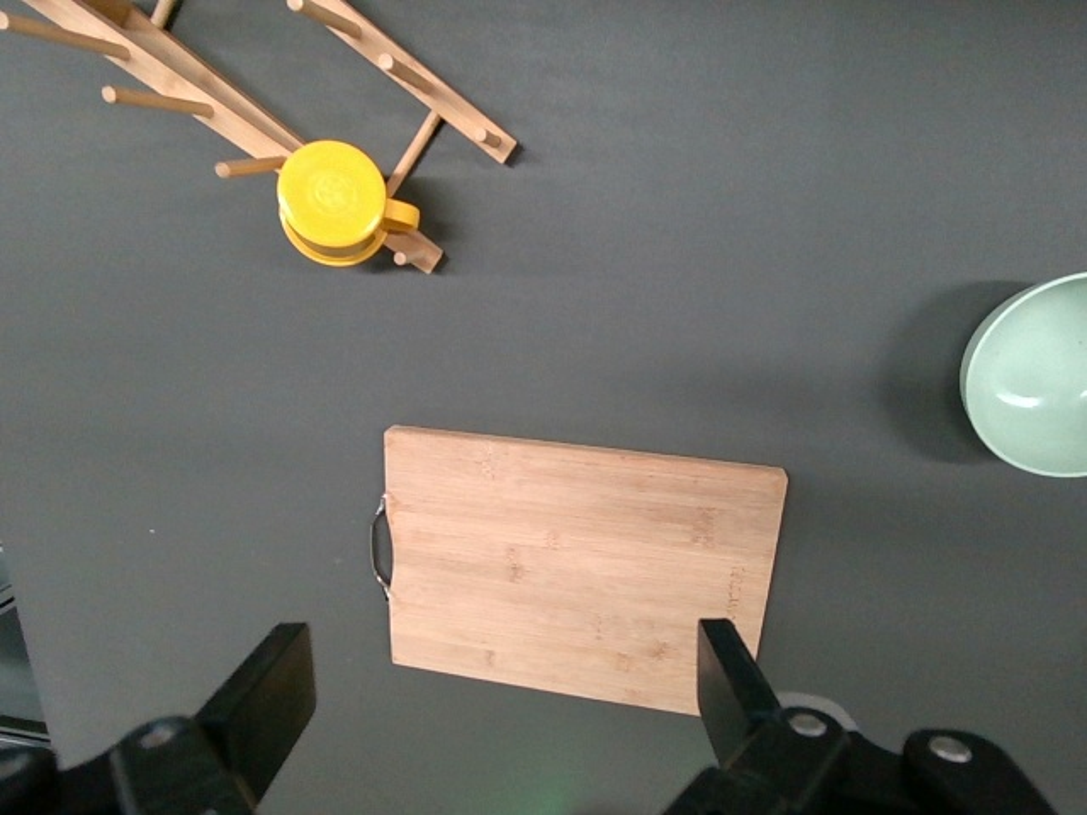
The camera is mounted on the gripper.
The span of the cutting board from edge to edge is 13 inches.
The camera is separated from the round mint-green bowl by 18 inches.
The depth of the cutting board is 22 inches.
